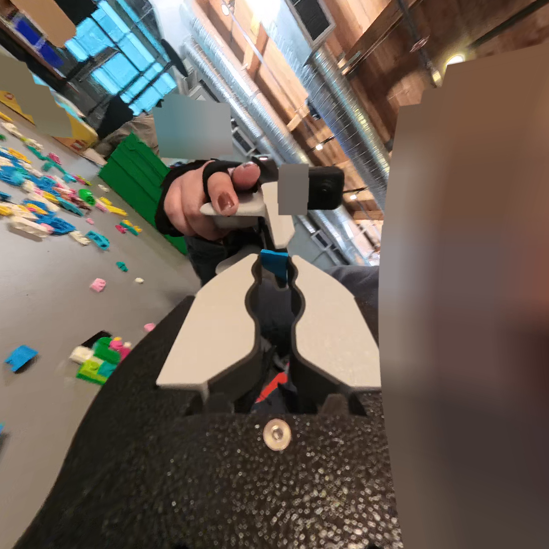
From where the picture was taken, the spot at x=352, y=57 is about 243 cm away.
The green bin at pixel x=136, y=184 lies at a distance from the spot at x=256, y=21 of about 425 cm.
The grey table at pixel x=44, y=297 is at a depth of 16 cm.
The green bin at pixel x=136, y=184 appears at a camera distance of 54 cm.
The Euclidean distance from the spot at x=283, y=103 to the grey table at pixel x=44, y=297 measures 544 cm.
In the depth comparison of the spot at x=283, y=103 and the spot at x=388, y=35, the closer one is the spot at x=388, y=35.
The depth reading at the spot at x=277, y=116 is 446 cm.
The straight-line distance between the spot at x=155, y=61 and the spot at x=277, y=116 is 270 cm.
